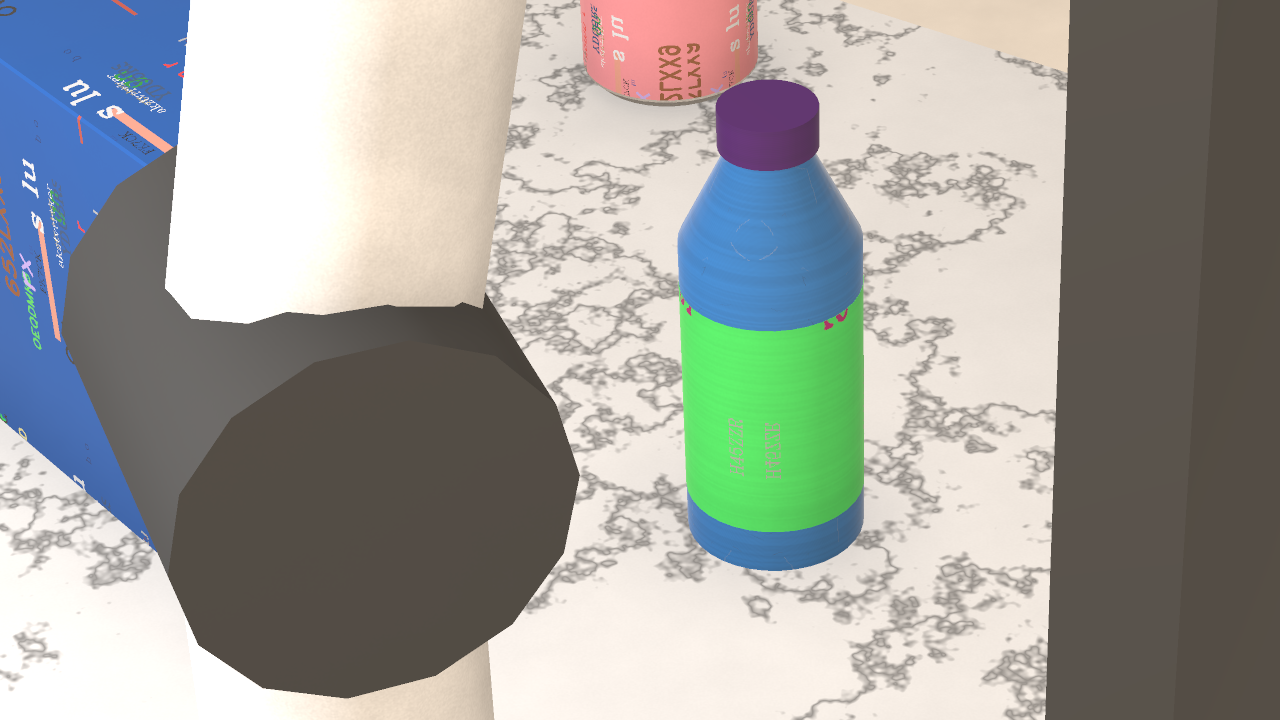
### Which sits closer to the camera, the spot at [866, 0] or the bottle @ [772, 340], in this frame?
That would be the bottle @ [772, 340].

### Compare the depth of the spot at [136, 439] and the spot at [736, 390]. Which is farther?
The spot at [736, 390] lies farther out.

### how far away is the spot at [786, 364] from the camera in this shot
Give it in mm.
That's 1040 millimeters.

### What depth does the camera see the spot at [795, 421] at? Give it in mm.
Somewhere near 1052 millimeters.

